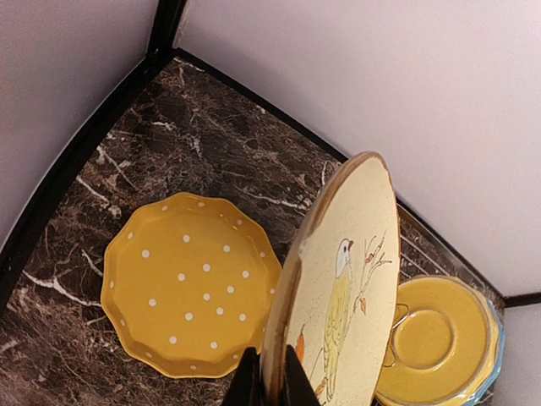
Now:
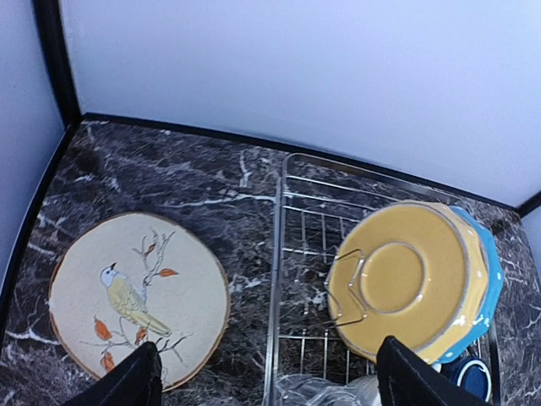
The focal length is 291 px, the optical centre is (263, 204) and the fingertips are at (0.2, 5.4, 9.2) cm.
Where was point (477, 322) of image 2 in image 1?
[470, 399]
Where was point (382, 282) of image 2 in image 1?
[413, 341]
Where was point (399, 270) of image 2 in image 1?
[431, 336]
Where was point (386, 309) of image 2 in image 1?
[409, 363]
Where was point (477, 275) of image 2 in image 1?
[488, 365]
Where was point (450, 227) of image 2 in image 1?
[484, 319]
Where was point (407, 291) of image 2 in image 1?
[430, 355]
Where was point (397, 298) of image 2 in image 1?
[421, 358]
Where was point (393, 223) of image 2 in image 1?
[440, 294]
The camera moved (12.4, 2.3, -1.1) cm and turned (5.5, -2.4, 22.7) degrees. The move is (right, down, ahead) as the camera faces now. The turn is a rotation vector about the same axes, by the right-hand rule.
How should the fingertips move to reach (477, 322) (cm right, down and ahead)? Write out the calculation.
Same point in image 1: (470, 399)
Lens distortion: too large to triangulate
Estimated depth ≈ 20.7 cm
Right of the camera ≈ 20.3 cm
Down from the camera ≈ 11.2 cm
Offset = (right, down, depth) - fingertips = (20.3, 11.2, 20.7) - (0.2, 5.4, 9.2) = (20.1, 5.8, 11.5) cm
Is that point where the fingertips would close? no
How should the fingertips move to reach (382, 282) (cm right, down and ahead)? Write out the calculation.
Same point in image 1: (413, 341)
Lens distortion: too large to triangulate
Estimated depth ≈ 28.1 cm
Right of the camera ≈ 12.6 cm
Down from the camera ≈ 8.3 cm
Offset = (right, down, depth) - fingertips = (12.6, 8.3, 28.1) - (0.2, 5.4, 9.2) = (12.4, 2.9, 18.9) cm
Is that point where the fingertips would close? no
